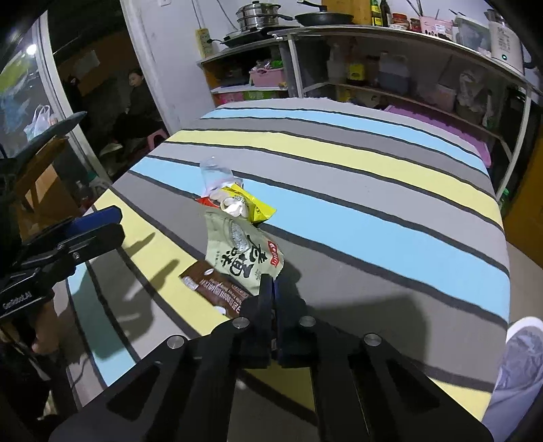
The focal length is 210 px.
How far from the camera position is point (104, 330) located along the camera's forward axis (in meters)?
0.13

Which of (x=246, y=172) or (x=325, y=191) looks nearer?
(x=325, y=191)

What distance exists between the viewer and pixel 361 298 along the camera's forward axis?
119 millimetres

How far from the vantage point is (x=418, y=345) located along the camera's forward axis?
0.09 meters

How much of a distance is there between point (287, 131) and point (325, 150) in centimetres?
8.1

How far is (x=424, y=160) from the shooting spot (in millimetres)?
191

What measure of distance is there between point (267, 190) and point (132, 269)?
0.527ft

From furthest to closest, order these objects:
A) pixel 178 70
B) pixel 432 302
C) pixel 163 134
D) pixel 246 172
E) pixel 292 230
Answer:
pixel 163 134, pixel 178 70, pixel 246 172, pixel 292 230, pixel 432 302

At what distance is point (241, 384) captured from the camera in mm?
98

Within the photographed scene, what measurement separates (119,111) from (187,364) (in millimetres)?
2235

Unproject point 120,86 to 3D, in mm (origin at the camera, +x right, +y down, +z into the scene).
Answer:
(-1419, -1343, 1242)

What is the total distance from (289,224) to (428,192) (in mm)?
144

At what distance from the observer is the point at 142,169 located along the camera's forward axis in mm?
326

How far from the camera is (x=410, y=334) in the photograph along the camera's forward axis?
0.09 meters

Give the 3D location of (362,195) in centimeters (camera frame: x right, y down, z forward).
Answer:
(8.5, -3.0, 17.6)

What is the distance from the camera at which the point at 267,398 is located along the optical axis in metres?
0.09

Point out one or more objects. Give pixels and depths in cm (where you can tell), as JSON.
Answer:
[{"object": "cup", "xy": [213, 173]}, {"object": "green packet", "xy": [241, 251], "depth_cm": 13.3}, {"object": "yellow wrapper", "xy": [250, 202]}, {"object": "white bin", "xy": [523, 367]}, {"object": "brown wrapper", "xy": [213, 289], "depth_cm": 13.6}]

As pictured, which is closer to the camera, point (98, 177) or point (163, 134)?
point (98, 177)
